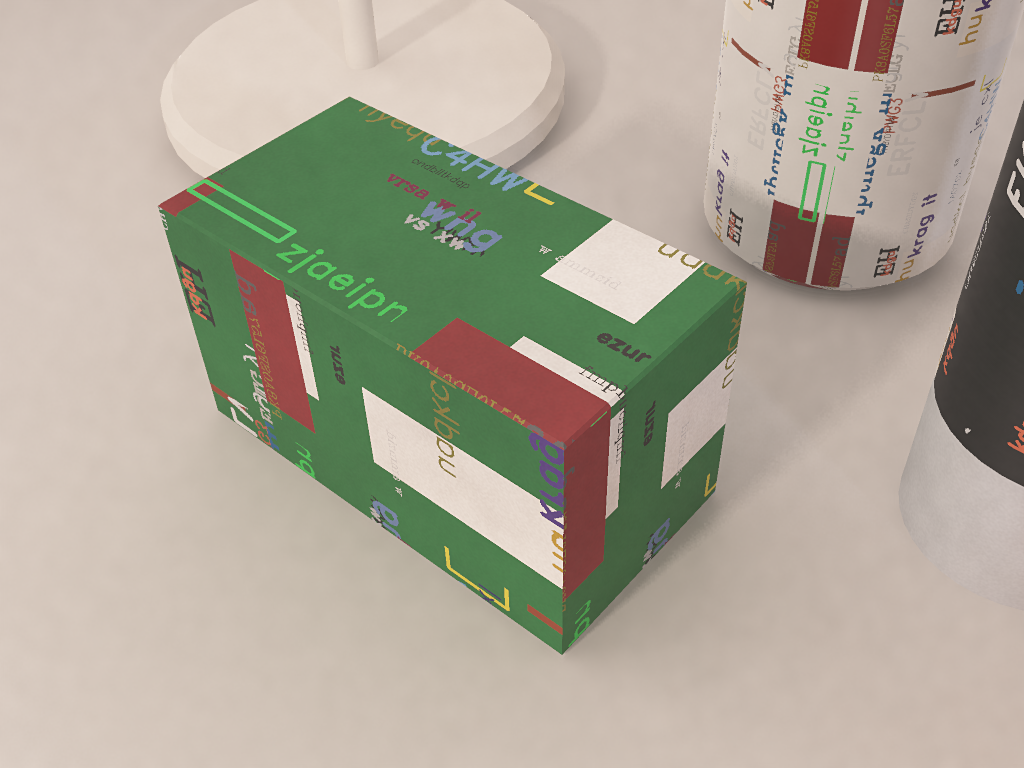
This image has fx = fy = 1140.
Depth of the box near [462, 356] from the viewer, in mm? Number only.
235
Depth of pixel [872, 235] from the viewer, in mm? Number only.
335
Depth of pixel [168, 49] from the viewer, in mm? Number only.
480
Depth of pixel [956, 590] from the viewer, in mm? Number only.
277
